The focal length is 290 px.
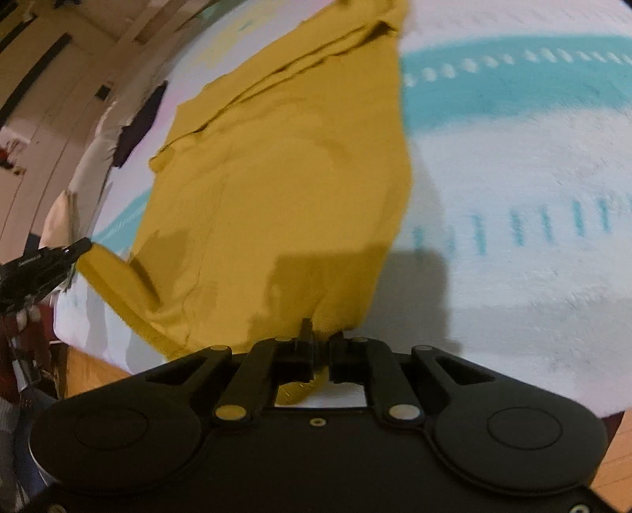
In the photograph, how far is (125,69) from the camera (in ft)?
2.911

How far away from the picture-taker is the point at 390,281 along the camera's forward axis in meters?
0.154

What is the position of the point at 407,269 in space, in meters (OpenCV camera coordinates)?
(0.046, 0.003, 0.151)

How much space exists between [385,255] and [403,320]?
3.7 cm

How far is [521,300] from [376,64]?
0.215 metres

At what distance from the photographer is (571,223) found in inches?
4.23

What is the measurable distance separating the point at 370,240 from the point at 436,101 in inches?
4.40

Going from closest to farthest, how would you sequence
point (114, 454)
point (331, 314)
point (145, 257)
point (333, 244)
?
point (114, 454)
point (331, 314)
point (333, 244)
point (145, 257)

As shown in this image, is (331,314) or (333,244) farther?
(333,244)

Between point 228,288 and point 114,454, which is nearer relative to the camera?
point 114,454

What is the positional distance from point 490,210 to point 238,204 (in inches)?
7.76

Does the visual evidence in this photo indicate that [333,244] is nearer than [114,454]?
No

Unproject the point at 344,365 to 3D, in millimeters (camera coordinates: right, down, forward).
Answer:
(8, 34, 95)

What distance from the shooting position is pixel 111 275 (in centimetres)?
27.3

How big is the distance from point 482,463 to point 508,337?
3.78 inches

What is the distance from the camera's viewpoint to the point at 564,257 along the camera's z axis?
0.350 ft

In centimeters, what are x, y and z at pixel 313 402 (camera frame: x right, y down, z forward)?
(-0.3, 7.4, 14.3)

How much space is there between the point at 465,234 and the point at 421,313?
0.047 meters

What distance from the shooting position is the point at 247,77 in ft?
1.110

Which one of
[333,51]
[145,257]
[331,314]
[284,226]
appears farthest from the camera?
[145,257]

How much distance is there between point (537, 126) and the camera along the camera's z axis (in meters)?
0.127

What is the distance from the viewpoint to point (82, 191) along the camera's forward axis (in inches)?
23.93

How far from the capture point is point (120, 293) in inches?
10.61
